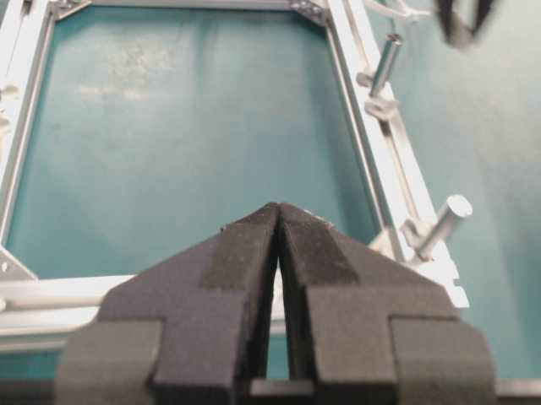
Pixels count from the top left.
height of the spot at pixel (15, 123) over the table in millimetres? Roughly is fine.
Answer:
25
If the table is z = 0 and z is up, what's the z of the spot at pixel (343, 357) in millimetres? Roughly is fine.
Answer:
242
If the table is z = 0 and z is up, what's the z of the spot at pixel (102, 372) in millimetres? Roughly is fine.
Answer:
241
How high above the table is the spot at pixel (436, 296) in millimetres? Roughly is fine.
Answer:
241
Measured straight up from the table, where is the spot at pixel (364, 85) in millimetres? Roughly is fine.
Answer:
30
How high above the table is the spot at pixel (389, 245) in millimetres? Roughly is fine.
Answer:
21
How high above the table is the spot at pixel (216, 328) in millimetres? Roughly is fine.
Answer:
240
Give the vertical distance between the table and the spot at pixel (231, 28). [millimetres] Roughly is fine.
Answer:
0
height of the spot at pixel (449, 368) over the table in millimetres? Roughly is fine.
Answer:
244
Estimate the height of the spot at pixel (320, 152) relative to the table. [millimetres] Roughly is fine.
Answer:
0
